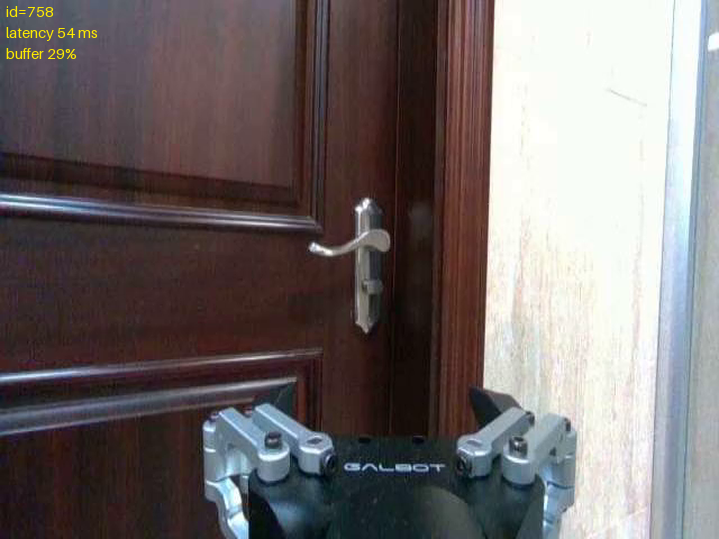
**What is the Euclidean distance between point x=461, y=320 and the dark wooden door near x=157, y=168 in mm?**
395 millimeters

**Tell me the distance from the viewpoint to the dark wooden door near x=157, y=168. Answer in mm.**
421 millimeters

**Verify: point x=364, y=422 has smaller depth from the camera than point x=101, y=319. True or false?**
False

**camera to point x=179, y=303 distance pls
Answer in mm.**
432 millimeters

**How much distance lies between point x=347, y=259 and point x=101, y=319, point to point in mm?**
299 millimeters

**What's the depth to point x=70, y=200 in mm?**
385 millimeters

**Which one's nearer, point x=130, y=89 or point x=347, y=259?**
Point x=130, y=89

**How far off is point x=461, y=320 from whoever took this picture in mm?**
476 millimeters

